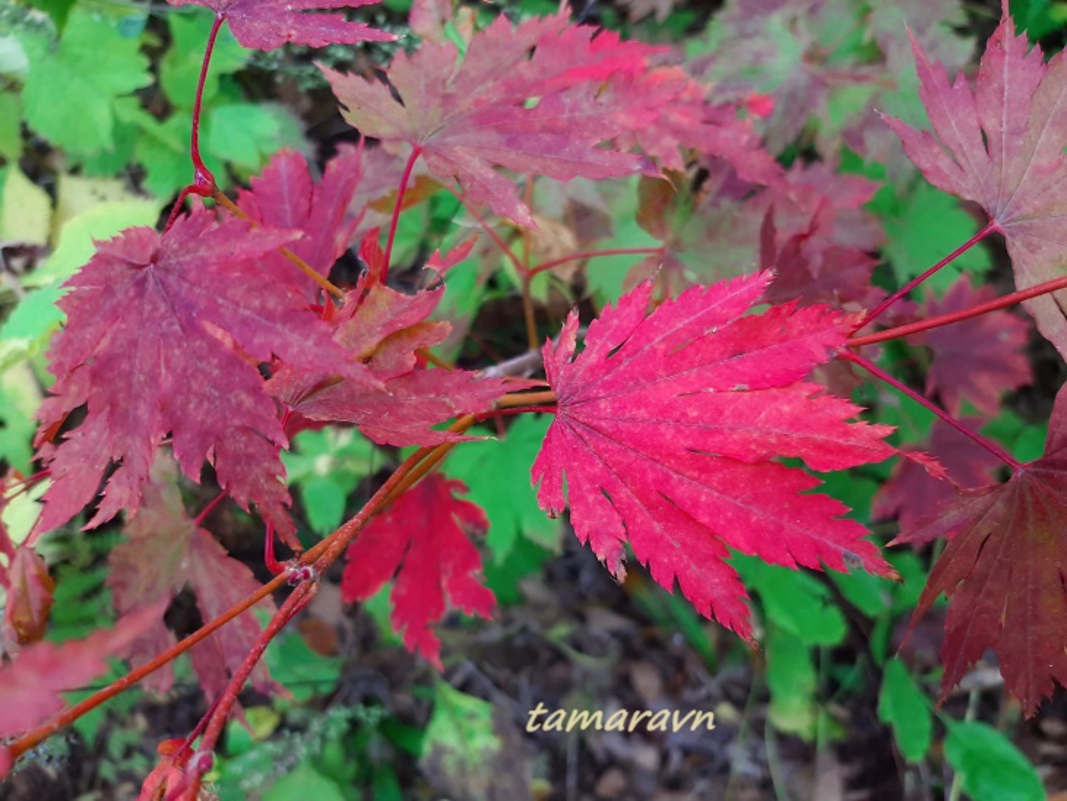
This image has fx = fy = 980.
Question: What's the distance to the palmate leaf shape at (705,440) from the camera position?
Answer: 18.8 cm

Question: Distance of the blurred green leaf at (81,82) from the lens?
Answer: 39.1 cm

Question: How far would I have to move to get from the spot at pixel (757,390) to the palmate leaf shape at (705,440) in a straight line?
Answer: 1.4 cm

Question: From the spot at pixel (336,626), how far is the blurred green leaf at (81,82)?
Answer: 25.9 cm

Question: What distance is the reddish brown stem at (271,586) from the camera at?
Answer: 18.5 cm

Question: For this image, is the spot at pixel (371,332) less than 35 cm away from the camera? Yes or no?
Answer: yes

